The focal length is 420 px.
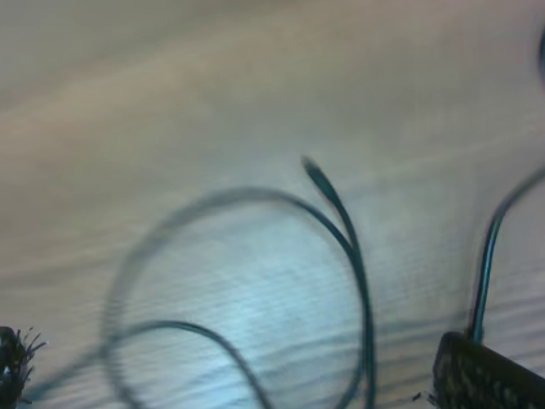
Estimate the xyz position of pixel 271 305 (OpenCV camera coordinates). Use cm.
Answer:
(-0.1, 6.3, 26.2)

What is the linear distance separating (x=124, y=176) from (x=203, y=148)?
0.209ft

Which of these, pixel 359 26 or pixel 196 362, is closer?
pixel 196 362

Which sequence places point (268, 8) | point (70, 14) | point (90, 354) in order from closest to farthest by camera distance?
1. point (90, 354)
2. point (70, 14)
3. point (268, 8)

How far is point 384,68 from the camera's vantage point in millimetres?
295

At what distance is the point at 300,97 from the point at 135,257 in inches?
6.36

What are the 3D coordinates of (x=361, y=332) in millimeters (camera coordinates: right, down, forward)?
(52, 75, 251)

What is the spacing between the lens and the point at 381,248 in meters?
0.262

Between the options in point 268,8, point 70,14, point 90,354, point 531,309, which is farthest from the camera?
point 268,8

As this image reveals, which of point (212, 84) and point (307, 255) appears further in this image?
point (212, 84)

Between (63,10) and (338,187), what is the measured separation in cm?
23.1

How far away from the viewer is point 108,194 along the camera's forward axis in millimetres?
299

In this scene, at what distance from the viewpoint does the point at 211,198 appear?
0.287 meters

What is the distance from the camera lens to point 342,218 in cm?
27.0

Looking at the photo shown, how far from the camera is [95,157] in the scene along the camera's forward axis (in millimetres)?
309

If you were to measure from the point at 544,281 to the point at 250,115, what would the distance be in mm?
205

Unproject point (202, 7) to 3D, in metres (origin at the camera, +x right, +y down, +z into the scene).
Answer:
(-0.055, -0.154, 0.318)

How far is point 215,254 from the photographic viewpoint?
0.275 m

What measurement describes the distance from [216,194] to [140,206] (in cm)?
5.7

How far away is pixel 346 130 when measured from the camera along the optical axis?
28.6cm

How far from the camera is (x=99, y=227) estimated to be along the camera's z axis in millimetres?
293

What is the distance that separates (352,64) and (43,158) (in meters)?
0.248

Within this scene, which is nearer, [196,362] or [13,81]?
[196,362]
